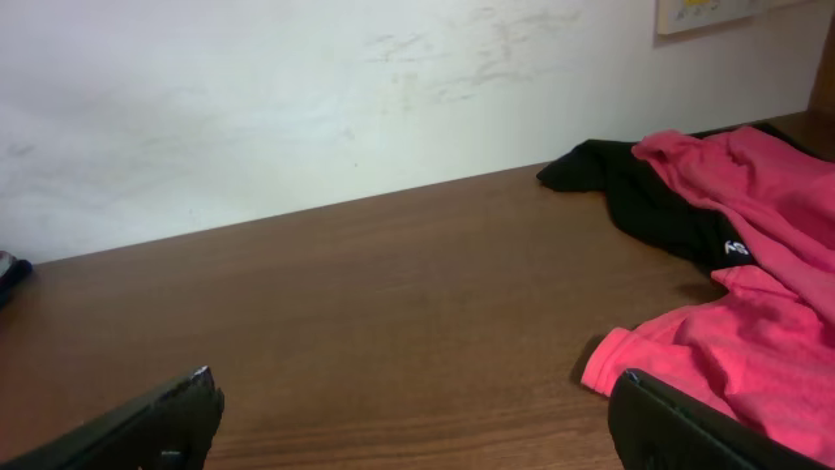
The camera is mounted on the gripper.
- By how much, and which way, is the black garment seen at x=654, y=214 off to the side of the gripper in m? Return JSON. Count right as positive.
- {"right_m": 0.236}
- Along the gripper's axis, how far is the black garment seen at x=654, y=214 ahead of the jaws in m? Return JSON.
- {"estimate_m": 0.318}
